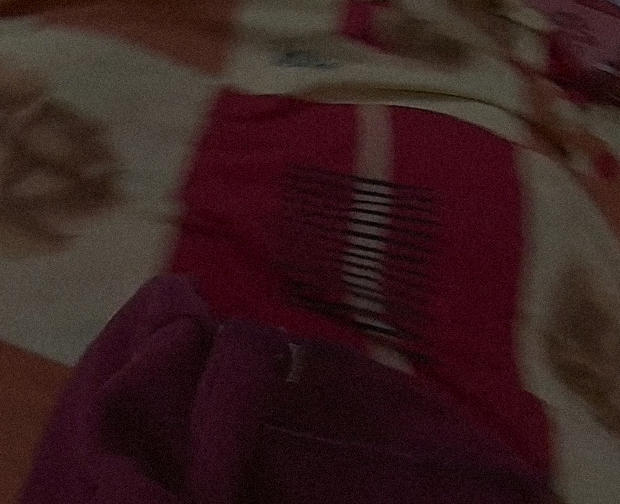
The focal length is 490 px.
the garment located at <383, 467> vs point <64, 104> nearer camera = the garment located at <383, 467>
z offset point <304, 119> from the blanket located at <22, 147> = 3 inches
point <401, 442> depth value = 9 inches
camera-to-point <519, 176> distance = 14 inches
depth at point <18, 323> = 9 inches
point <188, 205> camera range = 12 inches
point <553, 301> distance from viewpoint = 14 inches
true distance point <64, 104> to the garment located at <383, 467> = 13 inches
